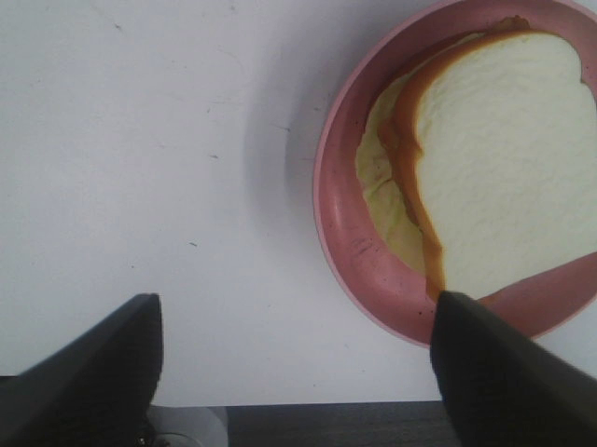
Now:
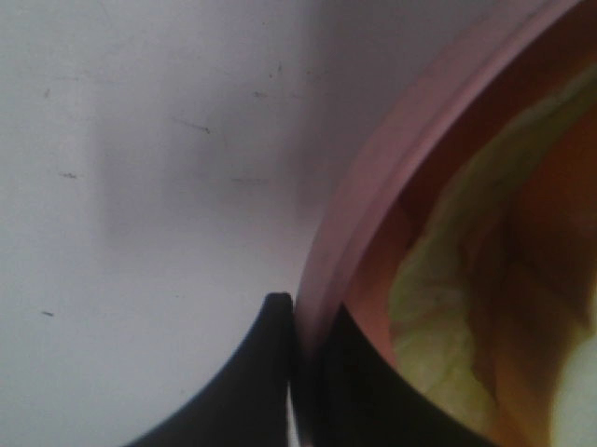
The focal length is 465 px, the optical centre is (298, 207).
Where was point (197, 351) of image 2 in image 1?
[278, 275]
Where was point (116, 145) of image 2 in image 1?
[240, 139]
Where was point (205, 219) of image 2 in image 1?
[286, 184]
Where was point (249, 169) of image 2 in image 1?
[311, 153]
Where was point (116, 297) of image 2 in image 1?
[232, 234]
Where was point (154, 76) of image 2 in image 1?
[262, 100]
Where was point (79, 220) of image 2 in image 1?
[217, 183]
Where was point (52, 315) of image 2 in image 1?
[196, 245]
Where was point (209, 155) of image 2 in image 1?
[289, 145]
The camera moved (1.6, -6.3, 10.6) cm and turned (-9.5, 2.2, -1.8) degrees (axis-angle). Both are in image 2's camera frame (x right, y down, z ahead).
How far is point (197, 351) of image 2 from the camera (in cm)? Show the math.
Match in image 1: (278, 275)
Lens distortion: small
Corrected for the turn = (278, 275) rotated by (9.5, -2.2, 1.8) degrees = (259, 197)
Shift in y = 197 - 351 = -154 px
Pixels from centre = 197 - 207 = -10 px
Depth = (focal length × move down - pixels from centre × move ahead) / shift = (465 × (-6.3) - (-10) × 10.6) / (-154) = (-2929.5 - (-106)) / (-154) = -2823.5 / (-154) = 18.3 cm
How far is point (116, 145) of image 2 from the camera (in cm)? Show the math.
Match in image 1: (240, 139)
Lens distortion: small
Corrected for the turn = (240, 139) rotated by (9.5, -2.2, 1.8) degrees = (223, 55)
Shift in x = 223 - 116 = 107 px
Pixels from centre = 223 - 298 = -75 px
Depth = (focal length × move right - pixels from centre × move ahead) / shift = (465 × 1.6 - (-75) × 10.6) / 107 = (744 - (-795)) / 107 = 1539 / 107 = 14.4 cm
